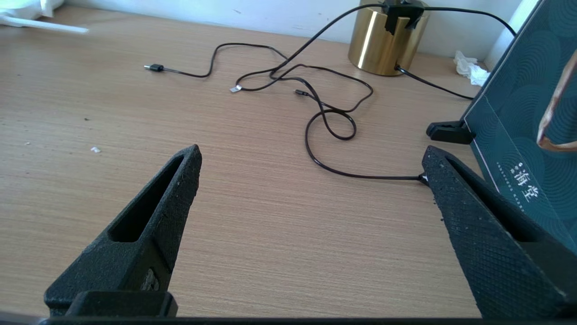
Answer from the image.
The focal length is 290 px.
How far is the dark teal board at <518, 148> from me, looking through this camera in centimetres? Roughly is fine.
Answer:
34 centimeters
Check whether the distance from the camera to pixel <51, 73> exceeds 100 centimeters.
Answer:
no
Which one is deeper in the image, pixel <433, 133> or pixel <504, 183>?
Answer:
pixel <433, 133>
